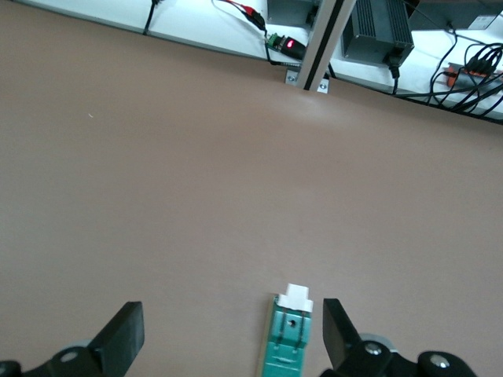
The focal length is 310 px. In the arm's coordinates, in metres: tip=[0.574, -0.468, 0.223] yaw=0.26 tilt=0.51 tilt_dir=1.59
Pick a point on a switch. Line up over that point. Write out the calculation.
Switch: at (288, 332)
Going straight down, the gripper lands at: (223, 315)
Error right in the picture ≈ 0.070 m
Error up in the picture ≈ -0.020 m
Picture right, in the arm's axes = (cos(yaw), sin(yaw)) = (cos(0.26), sin(0.26)) = (0.966, 0.257)
Picture up, in the arm's axes = (-sin(yaw), cos(yaw)) = (-0.257, 0.966)
Move = error right · picture right + error up · picture up = 0.070 · (0.966, 0.257) + (-0.020) · (-0.257, 0.966) = (0.073, -0.001) m
New position = tip + move = (0.574, -0.468) + (0.073, -0.001) = (0.647, -0.469) m
Distance to move = √(0.073² + (-0.001)²) = 0.073 m
Lined up already (within 0.02 m)? 0.073 ≥ 0.02, so no
